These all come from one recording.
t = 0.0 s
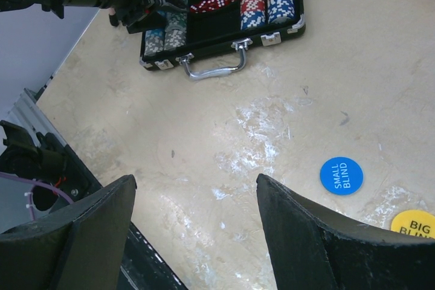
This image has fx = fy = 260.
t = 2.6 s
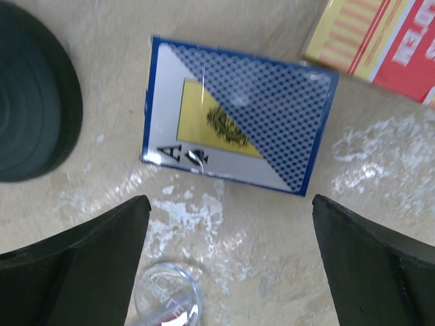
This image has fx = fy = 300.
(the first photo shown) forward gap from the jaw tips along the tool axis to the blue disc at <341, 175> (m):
0.12
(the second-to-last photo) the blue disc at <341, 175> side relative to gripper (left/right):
right
